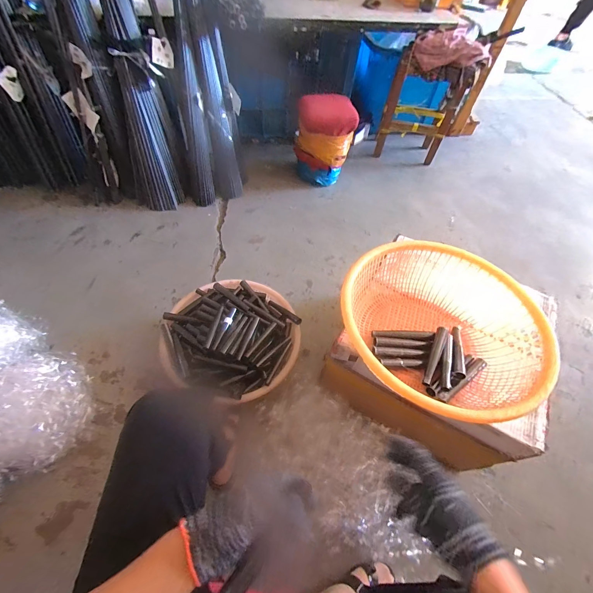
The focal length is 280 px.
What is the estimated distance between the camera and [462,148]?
1.779 meters

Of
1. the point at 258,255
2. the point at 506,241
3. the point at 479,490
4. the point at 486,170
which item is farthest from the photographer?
the point at 486,170

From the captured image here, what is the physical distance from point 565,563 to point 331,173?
1536 mm

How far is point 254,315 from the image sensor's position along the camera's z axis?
846 millimetres

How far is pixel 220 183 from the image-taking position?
1.354 metres

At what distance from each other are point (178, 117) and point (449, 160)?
1447 millimetres

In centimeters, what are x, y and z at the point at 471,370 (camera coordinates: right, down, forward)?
(37.5, 16.2, 61.9)

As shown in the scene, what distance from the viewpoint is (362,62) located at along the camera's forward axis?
166.7 cm

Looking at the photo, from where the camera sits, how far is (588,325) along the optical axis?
1.092 meters

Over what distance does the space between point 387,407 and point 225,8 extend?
4.892ft

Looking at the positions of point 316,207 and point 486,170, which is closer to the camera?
point 316,207

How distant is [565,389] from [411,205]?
95.0cm

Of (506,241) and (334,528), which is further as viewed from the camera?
(506,241)

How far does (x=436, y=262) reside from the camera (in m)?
0.724

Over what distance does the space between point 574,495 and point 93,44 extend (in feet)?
6.792

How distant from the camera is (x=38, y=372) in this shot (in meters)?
0.644

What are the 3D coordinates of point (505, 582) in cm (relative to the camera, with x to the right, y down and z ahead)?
(19.3, 26.5, 25.6)

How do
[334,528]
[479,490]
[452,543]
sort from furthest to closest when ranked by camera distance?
[479,490]
[334,528]
[452,543]

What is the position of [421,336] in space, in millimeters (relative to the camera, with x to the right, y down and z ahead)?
(286, 95, 664)

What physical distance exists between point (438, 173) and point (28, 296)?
6.607ft

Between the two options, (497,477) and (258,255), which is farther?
(258,255)

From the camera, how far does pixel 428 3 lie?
53.08 inches

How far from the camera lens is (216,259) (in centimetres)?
116.6
